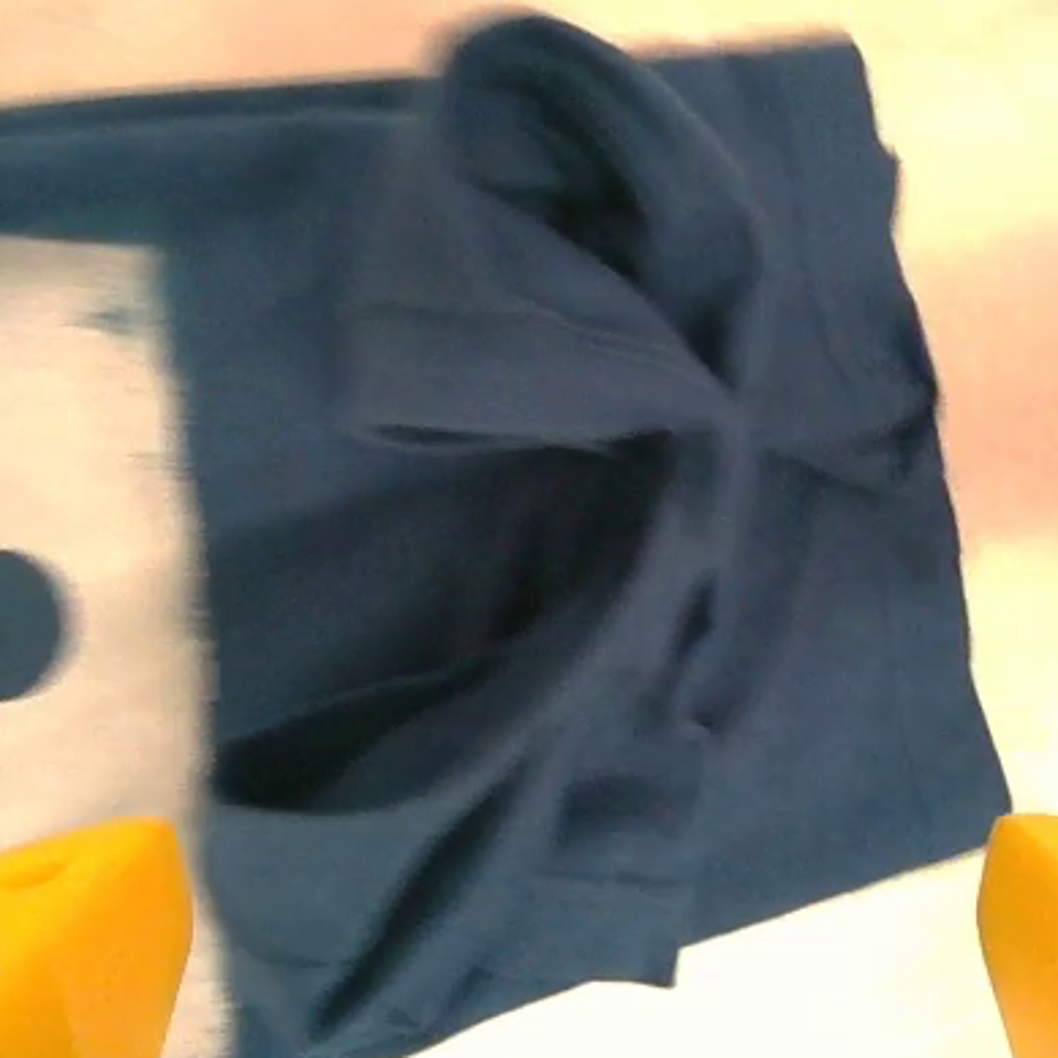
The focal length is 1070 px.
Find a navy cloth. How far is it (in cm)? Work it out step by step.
Position in the image: (580, 591)
Edge pixels: (287, 87), (459, 1026)
Apparent size = sqrt((459 - 287)^2 + (1026 - 87)^2) = 955 px
True size ≈ 22.5 cm
Distance = focal length * true size / apparent size = 1070 * 22.5 / 955 = 25.2 cm
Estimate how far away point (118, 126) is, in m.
0.221
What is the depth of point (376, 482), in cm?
23.8
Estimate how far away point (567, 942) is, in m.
0.261
